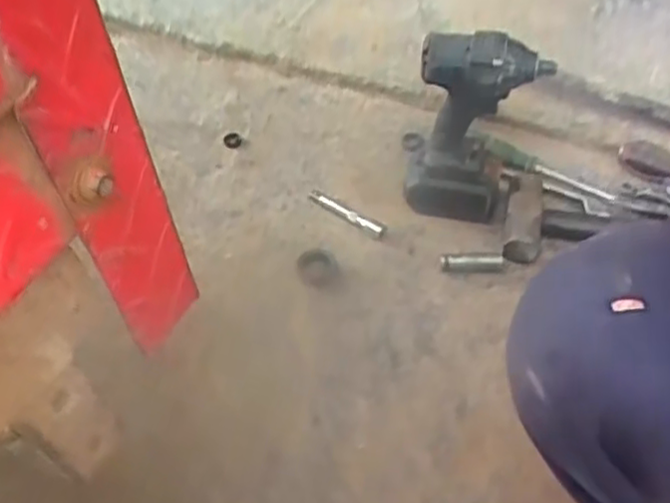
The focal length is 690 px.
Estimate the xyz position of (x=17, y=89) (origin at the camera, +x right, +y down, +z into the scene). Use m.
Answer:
(-0.112, -0.057, 0.245)

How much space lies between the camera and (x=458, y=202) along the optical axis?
924 mm

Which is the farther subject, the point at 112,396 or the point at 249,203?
the point at 249,203

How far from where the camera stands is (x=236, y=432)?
2.561ft

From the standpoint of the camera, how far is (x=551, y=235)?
36.06 inches

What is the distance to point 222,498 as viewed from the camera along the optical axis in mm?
738

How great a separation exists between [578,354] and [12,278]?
246mm

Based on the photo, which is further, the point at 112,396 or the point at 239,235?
the point at 239,235

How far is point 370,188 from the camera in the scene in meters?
1.007

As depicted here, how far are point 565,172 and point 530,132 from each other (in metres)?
0.088

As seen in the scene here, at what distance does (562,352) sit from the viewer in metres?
0.321

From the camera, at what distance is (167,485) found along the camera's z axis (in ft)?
2.465

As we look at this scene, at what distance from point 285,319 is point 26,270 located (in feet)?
1.938

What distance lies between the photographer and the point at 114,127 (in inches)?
11.63

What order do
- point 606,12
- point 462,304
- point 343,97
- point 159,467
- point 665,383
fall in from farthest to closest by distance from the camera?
point 606,12 → point 343,97 → point 462,304 → point 159,467 → point 665,383

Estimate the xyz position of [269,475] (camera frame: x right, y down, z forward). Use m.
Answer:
(-0.070, 0.240, 0.743)

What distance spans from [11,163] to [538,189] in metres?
0.829

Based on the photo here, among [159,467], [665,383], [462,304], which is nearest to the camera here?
[665,383]

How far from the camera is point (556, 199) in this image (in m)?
0.959

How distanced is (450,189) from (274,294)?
26.9 centimetres

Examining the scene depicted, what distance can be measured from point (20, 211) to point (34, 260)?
0.085 ft

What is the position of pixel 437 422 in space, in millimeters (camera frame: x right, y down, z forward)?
(114, 191, 775)

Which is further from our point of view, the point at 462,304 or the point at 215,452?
the point at 462,304
